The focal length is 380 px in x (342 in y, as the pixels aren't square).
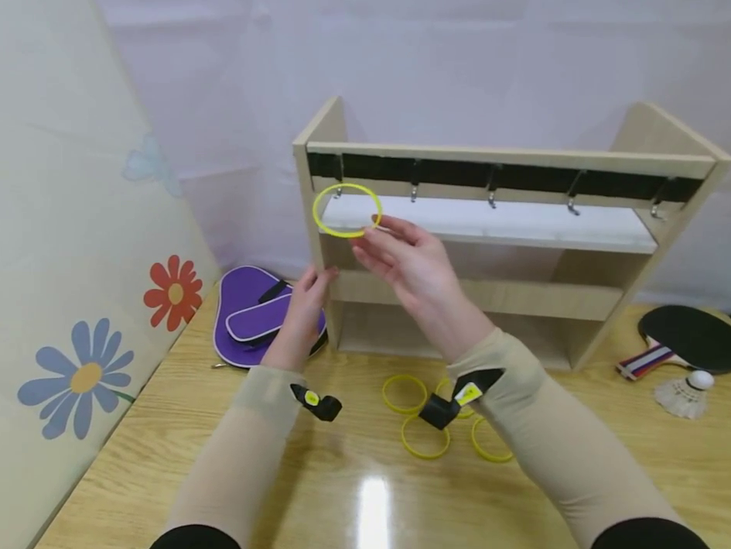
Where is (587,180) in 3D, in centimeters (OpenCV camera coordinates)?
(22.1, -10.3, 37.2)

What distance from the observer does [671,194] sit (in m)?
0.371

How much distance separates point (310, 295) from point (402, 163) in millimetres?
220

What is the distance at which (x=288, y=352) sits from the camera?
0.461 meters

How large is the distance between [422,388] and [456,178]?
36.3 cm

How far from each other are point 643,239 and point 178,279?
69.6 cm

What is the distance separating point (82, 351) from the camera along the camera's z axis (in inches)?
19.30

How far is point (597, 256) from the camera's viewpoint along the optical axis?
0.643 meters

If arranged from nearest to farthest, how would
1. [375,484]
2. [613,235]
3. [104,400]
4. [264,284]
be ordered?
[613,235], [375,484], [104,400], [264,284]

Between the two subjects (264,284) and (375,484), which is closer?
(375,484)

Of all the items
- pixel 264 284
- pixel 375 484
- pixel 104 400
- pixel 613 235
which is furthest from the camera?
pixel 264 284

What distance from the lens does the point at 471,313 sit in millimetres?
345

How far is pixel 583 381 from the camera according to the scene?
0.592 metres

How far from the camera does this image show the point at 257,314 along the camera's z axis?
67.0 centimetres

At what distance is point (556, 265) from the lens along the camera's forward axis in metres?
0.686

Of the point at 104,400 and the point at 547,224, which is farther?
the point at 104,400

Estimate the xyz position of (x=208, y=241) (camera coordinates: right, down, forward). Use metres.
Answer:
(-0.298, -0.068, 0.719)

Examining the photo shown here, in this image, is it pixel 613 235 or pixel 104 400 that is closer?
pixel 613 235

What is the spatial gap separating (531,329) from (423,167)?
1.470 ft

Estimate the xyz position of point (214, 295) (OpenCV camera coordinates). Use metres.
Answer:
(-0.303, 0.046, 0.759)

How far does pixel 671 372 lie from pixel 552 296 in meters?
0.283

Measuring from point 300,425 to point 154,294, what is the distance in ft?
1.082

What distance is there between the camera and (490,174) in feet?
1.249
